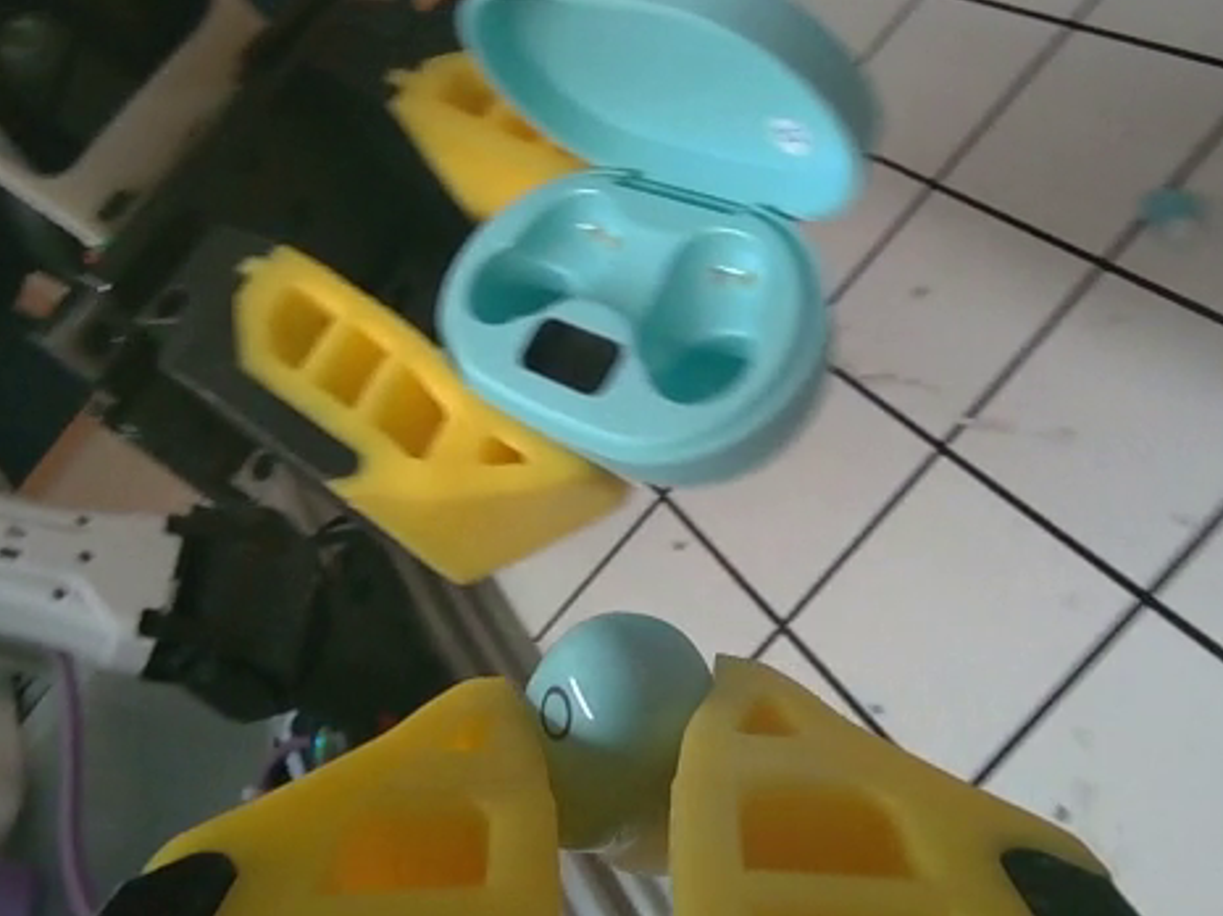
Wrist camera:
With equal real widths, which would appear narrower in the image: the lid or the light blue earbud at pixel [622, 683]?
the lid
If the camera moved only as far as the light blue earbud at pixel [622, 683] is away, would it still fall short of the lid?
yes
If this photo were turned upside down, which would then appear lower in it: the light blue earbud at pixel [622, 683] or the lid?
the lid
